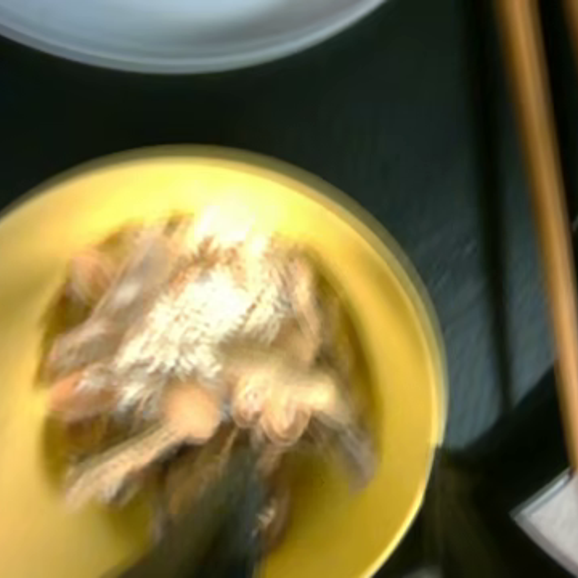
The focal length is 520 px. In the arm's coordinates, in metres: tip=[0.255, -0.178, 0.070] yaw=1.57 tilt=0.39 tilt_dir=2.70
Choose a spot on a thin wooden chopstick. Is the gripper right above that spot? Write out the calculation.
Thin wooden chopstick: at (553, 206)
Spot straight below the gripper: (314, 392)
Offset right in the picture ≈ 0.085 m
Offset up in the picture ≈ 0.055 m
Picture right, in the arm's axes = (cos(yaw), sin(yaw)) = (cos(1.57), sin(1.57)) = (0.001, 1.000)
Picture up, in the arm's axes = (-sin(yaw), cos(yaw)) = (-1.000, 0.001)
Move = offset right × picture right + offset up × picture up = 0.085 × (0.001, 1.000) + 0.055 × (-1.000, 0.001) = (-0.055, 0.085) m
Target = tip + move = (0.255, -0.178) + (-0.055, 0.085) = (0.200, -0.093) m
Distance to move = √((-0.055)² + 0.085²) = 0.101 m
Lined up (within 0.02 m)? 0.101 ≥ 0.02, so no
